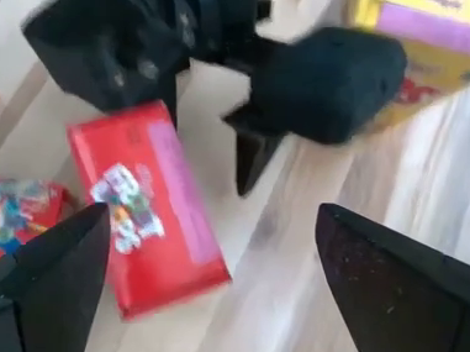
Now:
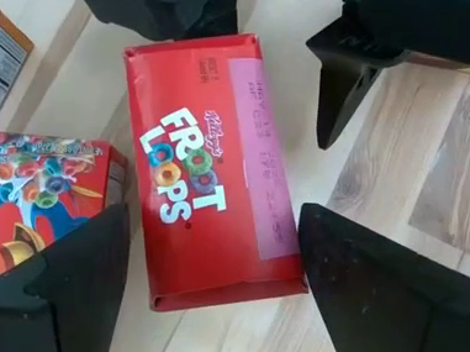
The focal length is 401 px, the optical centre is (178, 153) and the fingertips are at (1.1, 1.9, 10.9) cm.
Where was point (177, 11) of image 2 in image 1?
[123, 96]
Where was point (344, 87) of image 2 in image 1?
[252, 151]
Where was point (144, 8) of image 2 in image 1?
[101, 94]
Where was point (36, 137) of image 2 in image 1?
out of view
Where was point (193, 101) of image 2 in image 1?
[126, 159]
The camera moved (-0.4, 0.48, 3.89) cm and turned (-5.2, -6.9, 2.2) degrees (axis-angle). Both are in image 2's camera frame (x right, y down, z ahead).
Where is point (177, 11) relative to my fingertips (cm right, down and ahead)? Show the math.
Same point in image 1: (123, 96)
Lens distortion: small
Without the rotation = (123, 96) rotated by (5.2, 6.9, -2.2) degrees = (168, 60)
Parallax in y = 60 - 11 = 49 px
Pixels from centre = 60 - 153 = -93 px
Depth = (focal length * move down - pixels from centre * move ahead) / parallax = (401 * 0.48 - (-93) * 3.89) / 49 = (192.48 - (-361.77)) / 49 = 554.25 / 49 = 11.3 cm
Right of the camera = (x - centre x) * depth / focal length = (177 - 178) * 11.3 / 401 = 0.0 cm
Down from the camera = (y - centre y) * depth / focal length = (11 - 153) * 11.3 / 401 = -4.0 cm
From the fingertips = (right, down, depth) - fingertips = (0.0, -4.0, 11.3) - (1.1, 1.9, 10.9) = (-1.1, -5.9, 0.4) cm
Between the fingers? no
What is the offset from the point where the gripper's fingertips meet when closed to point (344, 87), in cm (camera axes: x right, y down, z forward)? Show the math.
Same point in image 1: (252, 151)
Lens distortion: small
Without the rotation = (252, 151) rotated by (5.2, 6.9, -2.2) degrees = (303, 110)
Parallax in x = 303 - 344 = -41 px
Pixels from centre = 303 - 178 = 125 px
Depth = (focal length * move right - pixels from centre * move ahead) / parallax = (401 * (-0.4) - 125 * 3.89) / (-41) = (-160.4 - 486.25) / (-41) = -646.65 / (-41) = 15.8 cm
Right of the camera = (x - centre x) * depth / focal length = (344 - 178) * 15.8 / 401 = 6.5 cm
Down from the camera = (y - centre y) * depth / focal length = (87 - 153) * 15.8 / 401 = -2.6 cm
From the fingertips = (right, down, depth) - fingertips = (6.5, -2.6, 15.8) - (1.1, 1.9, 10.9) = (5.4, -4.5, 4.9) cm
Between the fingers? no
